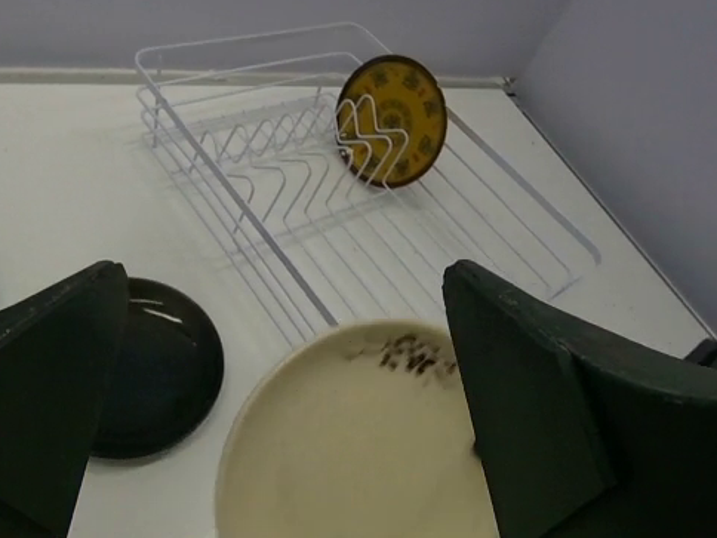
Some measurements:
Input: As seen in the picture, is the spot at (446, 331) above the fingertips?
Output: no
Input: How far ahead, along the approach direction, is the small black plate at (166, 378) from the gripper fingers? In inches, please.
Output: 4.0
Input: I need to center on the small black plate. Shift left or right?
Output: left
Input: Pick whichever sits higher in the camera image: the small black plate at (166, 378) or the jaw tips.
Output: the jaw tips
